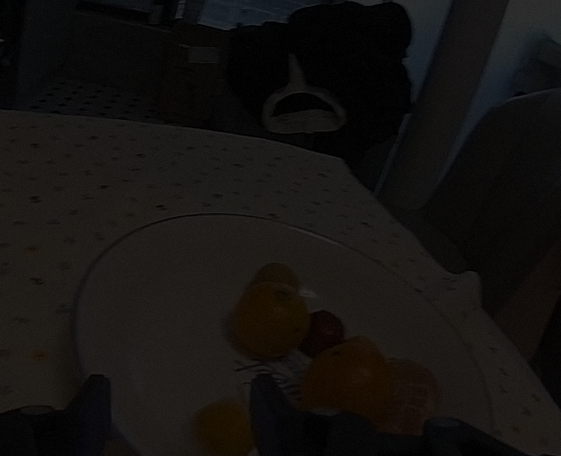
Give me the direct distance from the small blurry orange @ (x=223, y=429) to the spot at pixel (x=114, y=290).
In the real scene, the small blurry orange @ (x=223, y=429) and the spot at pixel (x=114, y=290) are separated by 8.4 cm, point to point.
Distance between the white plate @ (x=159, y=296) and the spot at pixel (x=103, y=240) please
The distance of the white plate @ (x=159, y=296) from the spot at pixel (x=103, y=240) is about 7.6 cm.
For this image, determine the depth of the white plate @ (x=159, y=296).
The white plate @ (x=159, y=296) sits 27.1 cm from the camera.
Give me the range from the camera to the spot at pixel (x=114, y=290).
The depth at the spot at pixel (x=114, y=290) is 24.5 cm.
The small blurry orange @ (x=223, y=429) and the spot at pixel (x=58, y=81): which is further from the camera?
Of the pair the small blurry orange @ (x=223, y=429) and the spot at pixel (x=58, y=81), the one farther out is the spot at pixel (x=58, y=81).
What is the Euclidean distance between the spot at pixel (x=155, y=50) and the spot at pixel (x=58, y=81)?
Measured in 3D, the distance from the spot at pixel (x=155, y=50) to the spot at pixel (x=58, y=81) is 51.5 cm.
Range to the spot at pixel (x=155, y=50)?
The spot at pixel (x=155, y=50) appears at a camera distance of 256.3 cm.
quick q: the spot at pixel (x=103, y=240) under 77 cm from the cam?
Yes
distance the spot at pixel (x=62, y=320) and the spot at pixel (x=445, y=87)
The real-world distance between the spot at pixel (x=62, y=320) and the spot at pixel (x=445, y=87) is approximately 118.5 cm.
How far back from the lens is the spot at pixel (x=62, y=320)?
In this image, the depth of the spot at pixel (x=62, y=320) is roughly 25.3 cm.
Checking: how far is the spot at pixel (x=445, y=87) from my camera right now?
The spot at pixel (x=445, y=87) sits 125.1 cm from the camera.
